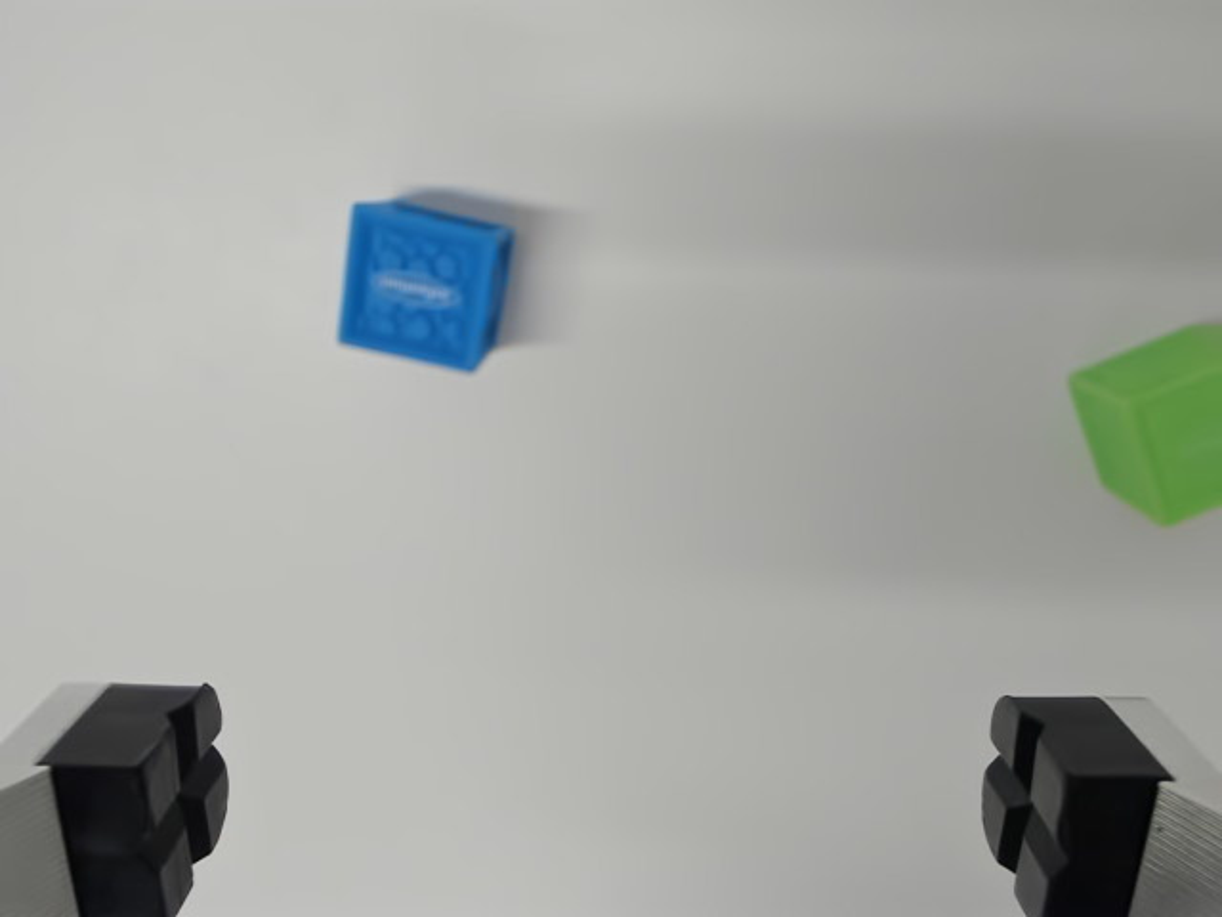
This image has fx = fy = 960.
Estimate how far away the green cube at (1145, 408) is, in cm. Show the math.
True size ≈ 7.1 cm
Edge pixels: (1145, 342), (1145, 514)
Apparent size = 514 - 342 = 172 px
Depth = focal length · true size / apparent size = 960 · 7.1 / 172 = 39.6 cm
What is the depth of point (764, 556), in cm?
44.3
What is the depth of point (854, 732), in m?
0.47
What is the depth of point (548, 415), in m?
0.43
